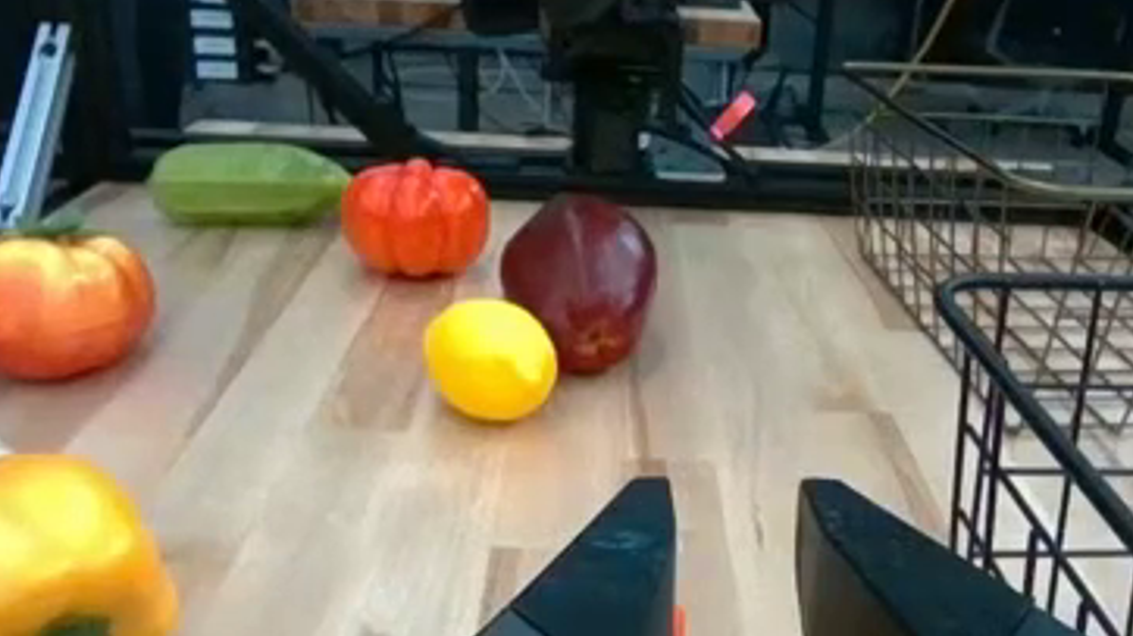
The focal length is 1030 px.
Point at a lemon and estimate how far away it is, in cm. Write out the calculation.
Location: (489, 349)
Edge pixels: (427, 360), (555, 360)
Span in pixels = 555 - 427 = 128 px
True span ≈ 5.5 cm
Distance from the camera = focal length × true span / span in pixels = 1030 × 5.5 / 128 = 44.3 cm
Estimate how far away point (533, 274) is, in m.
0.486
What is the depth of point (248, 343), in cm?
50.5
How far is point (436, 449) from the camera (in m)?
0.428
